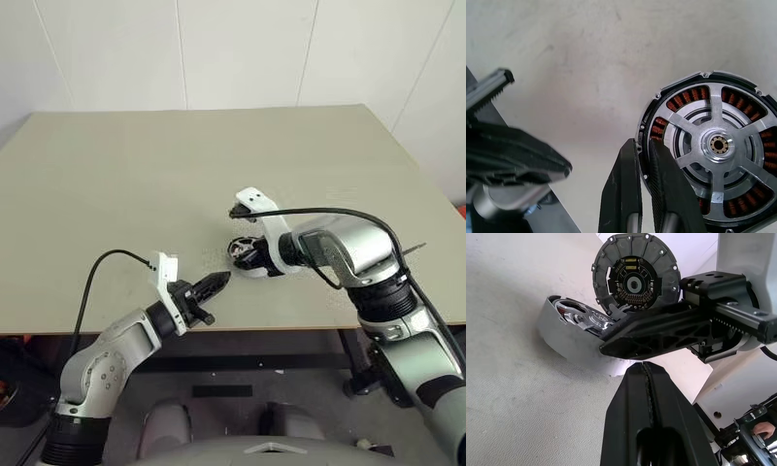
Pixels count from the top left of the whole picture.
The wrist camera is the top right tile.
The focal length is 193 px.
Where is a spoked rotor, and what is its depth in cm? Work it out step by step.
Pixel: (719, 144)
Edges: (706, 73), (706, 222)
Apparent span = 222 - 73 = 149 px
Physical span: about 7.1 cm
Depth = focal length * physical span / apparent span = 193 * 7.1 / 149 = 9.2 cm
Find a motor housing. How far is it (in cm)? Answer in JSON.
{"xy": [682, 100], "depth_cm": 10.1}
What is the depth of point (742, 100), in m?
0.094
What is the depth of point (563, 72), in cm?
19.2
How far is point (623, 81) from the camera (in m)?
0.171
